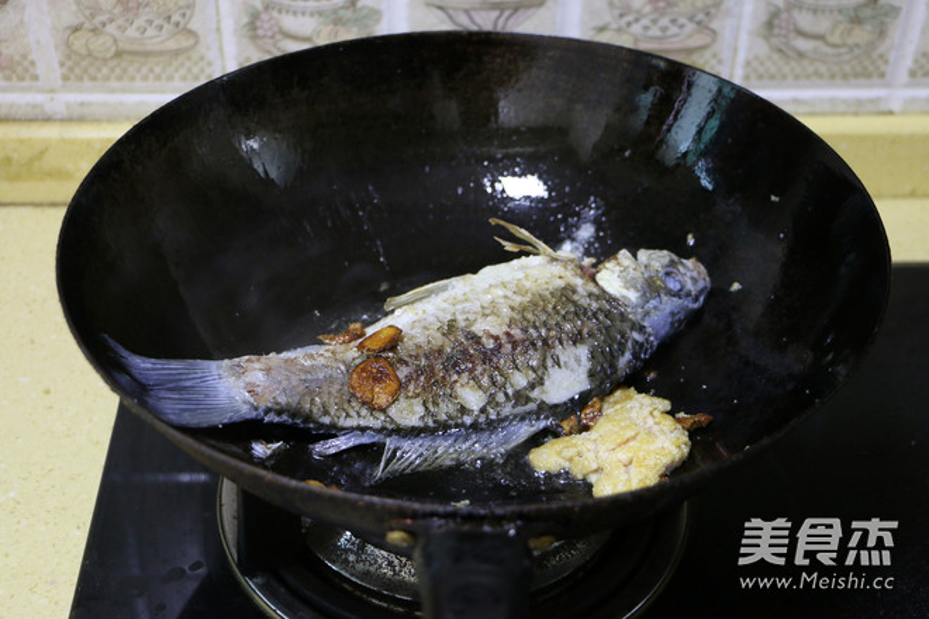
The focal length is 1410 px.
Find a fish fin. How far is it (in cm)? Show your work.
Position in the image: (452, 448)
Endpoints: (380, 462), (546, 425)
Span in the image = sqrt((546 - 380)^2 + (462 - 425)^2) = 170 px
Real span: about 7.2 cm
Distance = focal length * real span / span in the image = 1410 * 7.2 / 170 = 59.7 cm
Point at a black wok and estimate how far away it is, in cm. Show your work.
Position in the image: (418, 207)
Endpoints: (64, 230), (886, 258)
Span in the image = sqrt((886 - 64)^2 + (258 - 230)^2) = 822 px
Real span: about 38.4 cm
Distance = focal length * real span / span in the image = 1410 * 38.4 / 822 = 65.9 cm
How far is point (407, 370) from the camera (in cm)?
59.4
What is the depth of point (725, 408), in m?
0.618
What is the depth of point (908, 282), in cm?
76.7
